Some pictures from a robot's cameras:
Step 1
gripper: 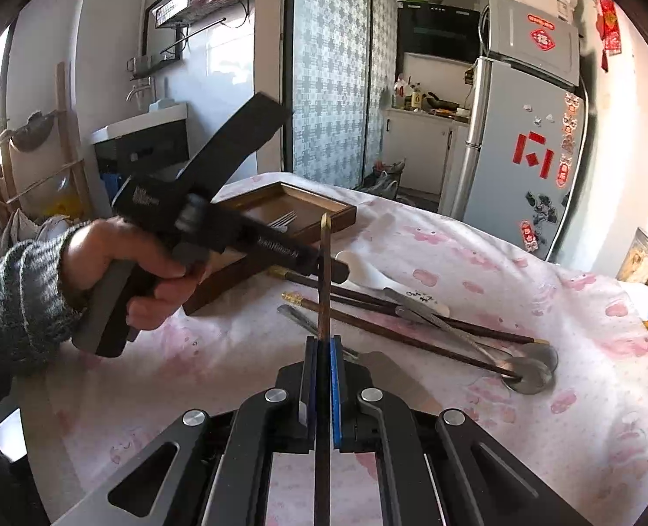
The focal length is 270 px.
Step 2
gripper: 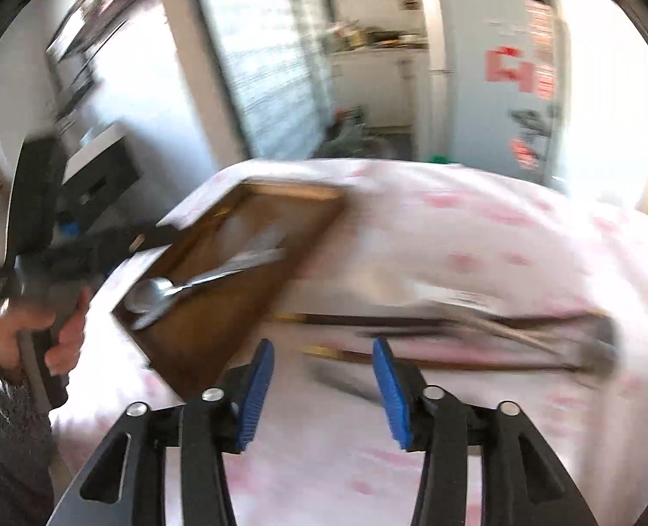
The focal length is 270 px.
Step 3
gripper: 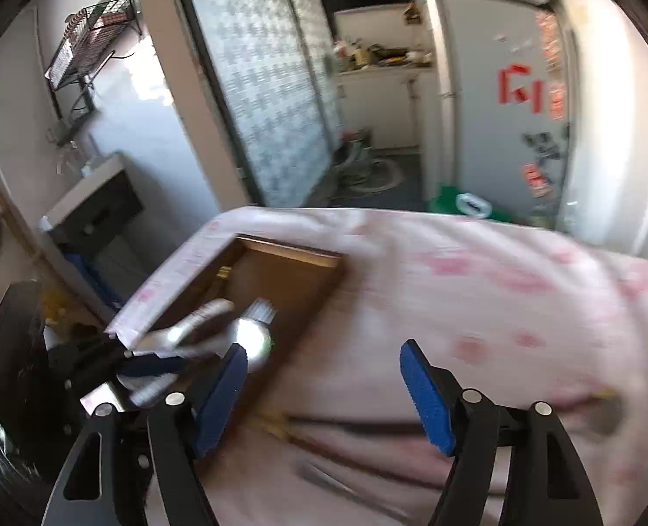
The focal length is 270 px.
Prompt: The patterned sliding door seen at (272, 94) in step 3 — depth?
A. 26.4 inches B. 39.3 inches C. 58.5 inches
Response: B

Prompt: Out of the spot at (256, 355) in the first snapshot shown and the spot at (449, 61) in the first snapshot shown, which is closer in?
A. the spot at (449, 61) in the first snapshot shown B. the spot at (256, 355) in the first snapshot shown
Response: B

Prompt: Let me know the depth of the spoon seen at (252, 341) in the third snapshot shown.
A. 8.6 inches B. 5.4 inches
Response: A

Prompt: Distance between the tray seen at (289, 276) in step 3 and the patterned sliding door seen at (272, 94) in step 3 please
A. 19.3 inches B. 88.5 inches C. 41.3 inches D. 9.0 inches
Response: C

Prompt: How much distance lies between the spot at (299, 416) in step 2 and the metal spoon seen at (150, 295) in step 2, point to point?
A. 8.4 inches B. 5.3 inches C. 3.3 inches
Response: A

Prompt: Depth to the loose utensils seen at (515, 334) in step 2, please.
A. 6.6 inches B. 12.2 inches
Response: A

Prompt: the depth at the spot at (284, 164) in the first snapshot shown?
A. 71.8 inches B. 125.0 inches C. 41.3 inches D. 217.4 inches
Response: C

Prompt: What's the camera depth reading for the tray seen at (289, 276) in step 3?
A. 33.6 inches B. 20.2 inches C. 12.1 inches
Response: C

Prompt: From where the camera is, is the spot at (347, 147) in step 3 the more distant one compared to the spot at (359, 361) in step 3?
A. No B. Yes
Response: B

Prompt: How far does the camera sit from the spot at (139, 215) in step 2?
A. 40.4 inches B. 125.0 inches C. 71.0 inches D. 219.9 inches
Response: A

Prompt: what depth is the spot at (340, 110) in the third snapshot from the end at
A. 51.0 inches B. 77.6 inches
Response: A

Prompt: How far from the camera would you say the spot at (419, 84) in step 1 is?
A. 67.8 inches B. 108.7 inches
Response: A

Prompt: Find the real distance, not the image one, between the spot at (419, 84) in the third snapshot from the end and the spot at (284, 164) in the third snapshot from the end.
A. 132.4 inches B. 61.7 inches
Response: B

